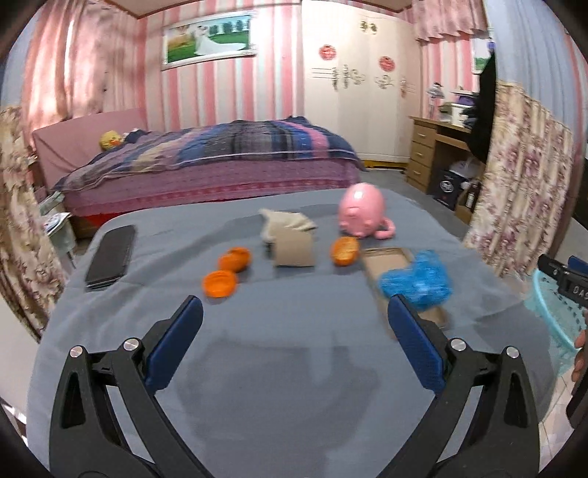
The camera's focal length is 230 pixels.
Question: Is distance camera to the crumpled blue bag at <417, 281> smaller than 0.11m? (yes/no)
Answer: no

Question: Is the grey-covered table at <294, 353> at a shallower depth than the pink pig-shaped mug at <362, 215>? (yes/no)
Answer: yes

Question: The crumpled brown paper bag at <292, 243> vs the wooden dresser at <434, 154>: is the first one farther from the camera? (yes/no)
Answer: no

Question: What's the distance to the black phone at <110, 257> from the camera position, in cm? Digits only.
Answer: 28.3

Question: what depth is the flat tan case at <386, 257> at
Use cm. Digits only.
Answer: 30.9

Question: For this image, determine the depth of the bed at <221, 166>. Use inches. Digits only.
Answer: 44.0

